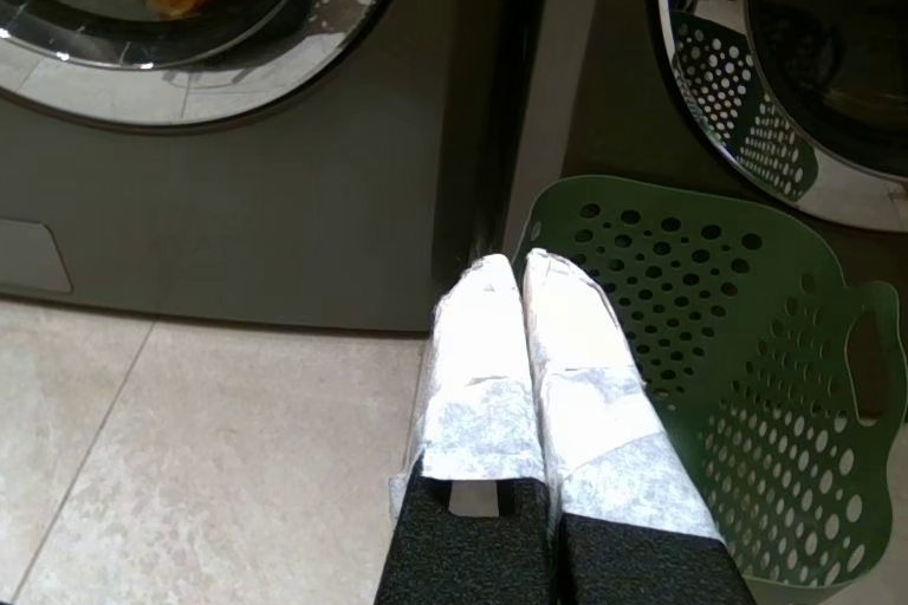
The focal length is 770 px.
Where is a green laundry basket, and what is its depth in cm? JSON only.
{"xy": [719, 273], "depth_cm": 74.7}
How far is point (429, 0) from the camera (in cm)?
63.6
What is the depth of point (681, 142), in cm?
67.4
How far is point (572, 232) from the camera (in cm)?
74.0
